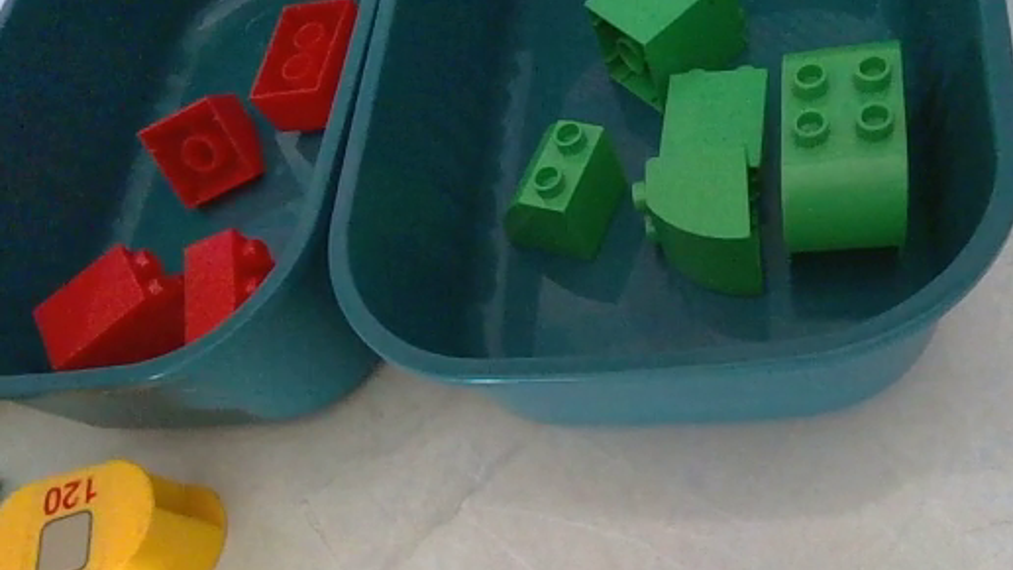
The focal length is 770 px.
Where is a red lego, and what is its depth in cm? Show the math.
Position in the image: (299, 77)
Endpoints: (282, 131), (319, 0)
Apparent size = √((319 − 282)² + (131 − 0)²) = 136 px
True size ≈ 5.4 cm
Depth = focal length × true size ÷ apparent size = 770 × 5.4 ÷ 136 = 30.6 cm
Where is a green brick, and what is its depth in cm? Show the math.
Position in the image: (845, 116)
Endpoints: (839, 50), (847, 248)
Apparent size = √((847 − 839)² + (248 − 50)²) = 198 px
True size ≈ 5.4 cm
Depth = focal length × true size ÷ apparent size = 770 × 5.4 ÷ 198 = 21.0 cm
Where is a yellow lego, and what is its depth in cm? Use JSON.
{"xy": [110, 539], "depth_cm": 22.4}
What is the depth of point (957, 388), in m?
0.207
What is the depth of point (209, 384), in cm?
21.1
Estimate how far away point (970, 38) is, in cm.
17.9
